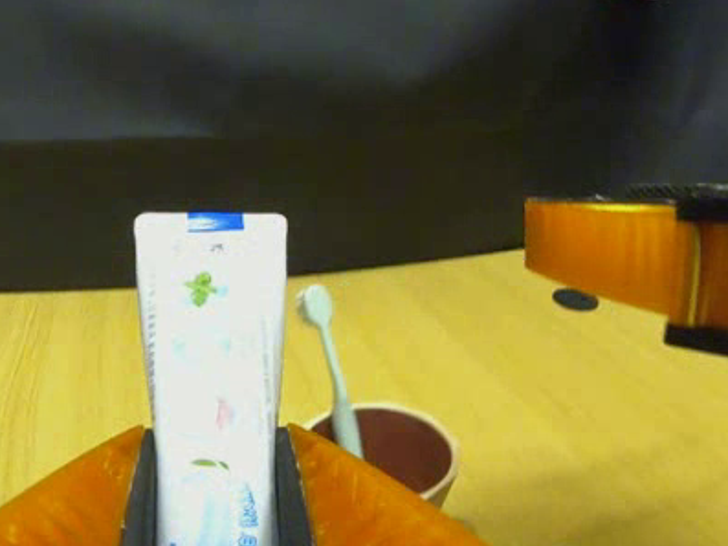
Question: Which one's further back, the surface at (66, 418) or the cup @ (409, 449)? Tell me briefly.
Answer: The surface at (66, 418).

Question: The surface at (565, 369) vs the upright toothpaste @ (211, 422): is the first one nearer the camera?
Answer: no

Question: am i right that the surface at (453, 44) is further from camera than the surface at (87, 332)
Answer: yes

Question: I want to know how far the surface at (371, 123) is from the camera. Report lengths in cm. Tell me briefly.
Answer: 51.4 centimeters, roughly.

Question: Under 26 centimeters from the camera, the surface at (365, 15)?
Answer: no

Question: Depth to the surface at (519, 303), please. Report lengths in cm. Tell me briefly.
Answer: I'd estimate 53.7 centimeters.

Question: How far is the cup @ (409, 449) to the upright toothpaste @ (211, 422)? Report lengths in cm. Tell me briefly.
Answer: Straight line: 14.8 centimeters.

